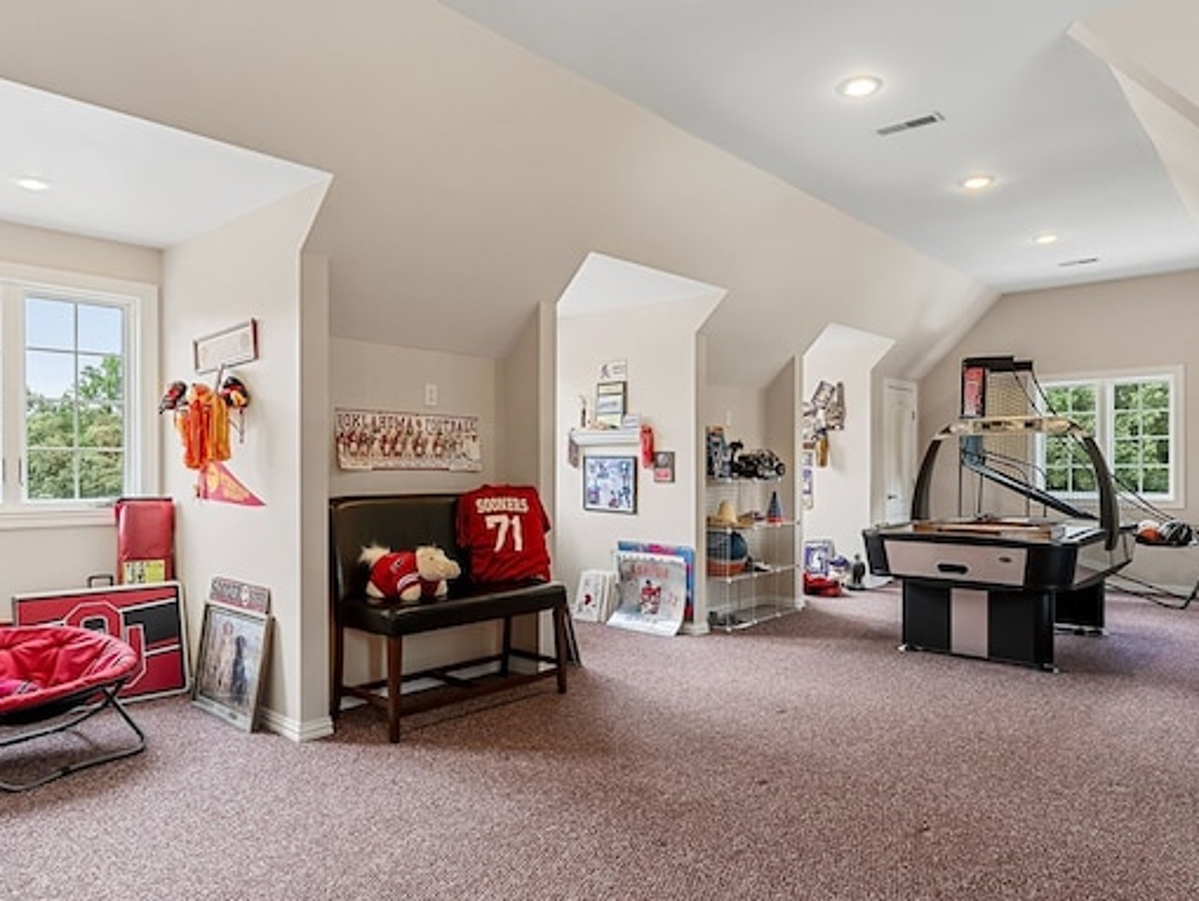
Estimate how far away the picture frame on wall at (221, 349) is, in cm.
414.1
